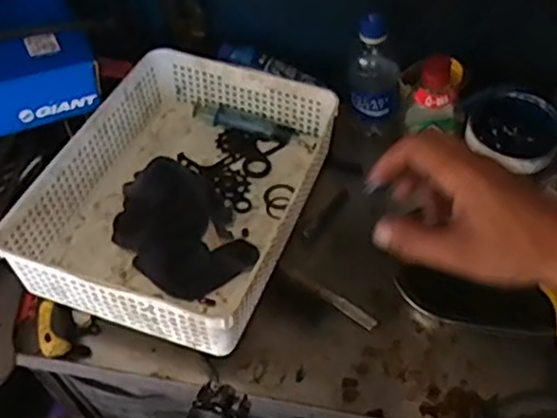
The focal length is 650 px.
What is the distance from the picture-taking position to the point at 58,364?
0.641 m

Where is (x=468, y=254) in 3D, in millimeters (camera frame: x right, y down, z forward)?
(122, 29, 411)

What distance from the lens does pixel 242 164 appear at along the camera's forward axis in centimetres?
77.9

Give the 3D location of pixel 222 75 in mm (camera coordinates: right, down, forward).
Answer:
(-67, -159, 780)

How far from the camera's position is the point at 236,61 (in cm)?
79.4

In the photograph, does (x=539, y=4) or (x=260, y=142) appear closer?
(x=539, y=4)

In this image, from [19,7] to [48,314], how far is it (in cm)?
35.5

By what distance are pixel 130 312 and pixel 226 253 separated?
0.393 feet

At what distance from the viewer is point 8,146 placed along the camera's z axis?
0.793 metres

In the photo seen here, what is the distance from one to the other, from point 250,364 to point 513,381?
25.3cm

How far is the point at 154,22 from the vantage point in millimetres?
811

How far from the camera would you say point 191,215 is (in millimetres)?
684

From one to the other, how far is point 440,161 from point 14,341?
473 mm

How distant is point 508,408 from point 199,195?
1.219ft

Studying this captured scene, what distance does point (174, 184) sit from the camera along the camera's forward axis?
692 mm

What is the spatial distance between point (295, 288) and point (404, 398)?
15.4 centimetres

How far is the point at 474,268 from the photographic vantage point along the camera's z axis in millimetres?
413

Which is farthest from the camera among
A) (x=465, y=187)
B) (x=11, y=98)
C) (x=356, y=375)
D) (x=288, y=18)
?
(x=288, y=18)

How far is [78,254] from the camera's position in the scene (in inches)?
26.97

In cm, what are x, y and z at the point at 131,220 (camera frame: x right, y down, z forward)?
(-15.2, 1.2, 68.4)

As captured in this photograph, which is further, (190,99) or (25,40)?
(190,99)

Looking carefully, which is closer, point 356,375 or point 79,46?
point 356,375

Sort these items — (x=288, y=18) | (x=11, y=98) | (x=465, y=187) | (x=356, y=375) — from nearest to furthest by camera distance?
(x=465, y=187) < (x=356, y=375) < (x=11, y=98) < (x=288, y=18)
